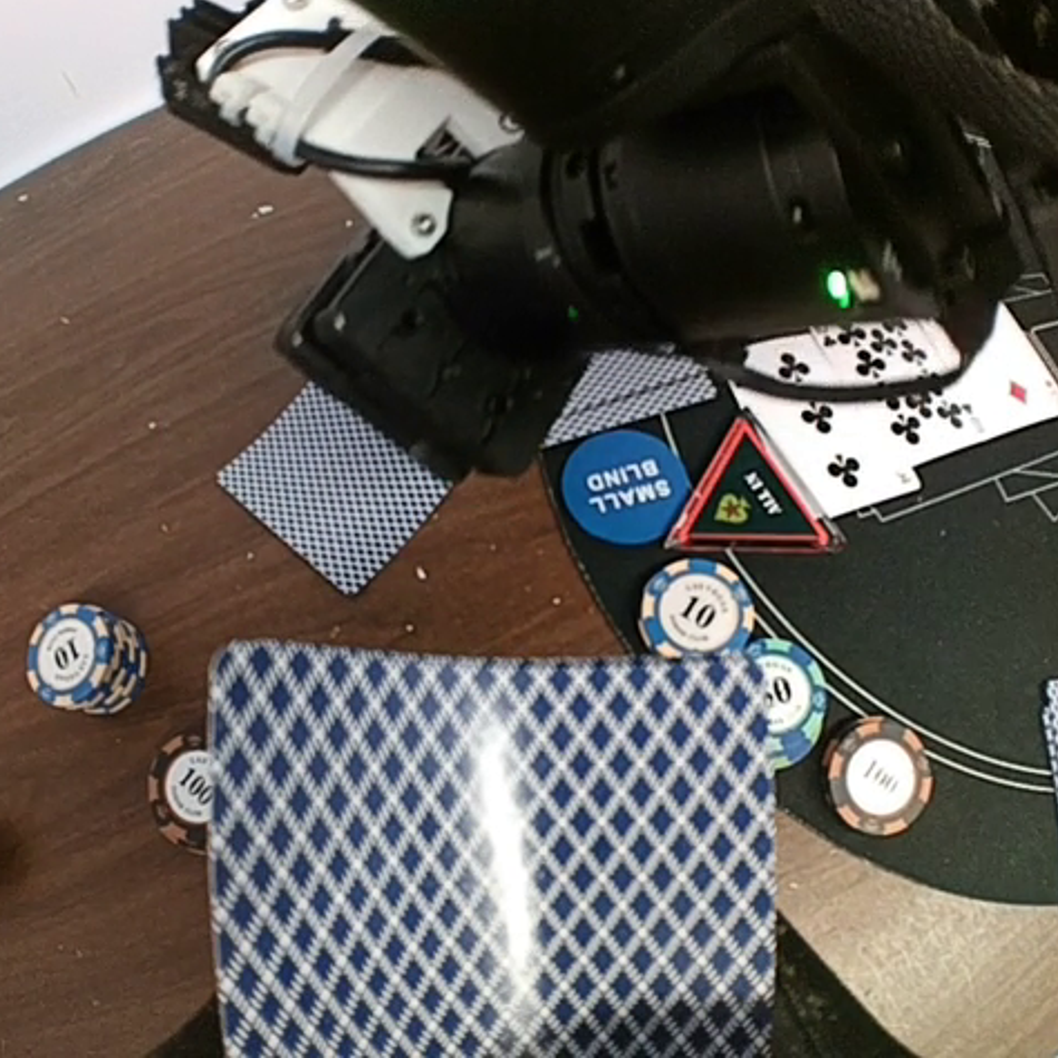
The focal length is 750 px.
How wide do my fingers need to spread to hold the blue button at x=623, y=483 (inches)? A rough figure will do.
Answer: 2
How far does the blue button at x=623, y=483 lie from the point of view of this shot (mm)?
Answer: 287
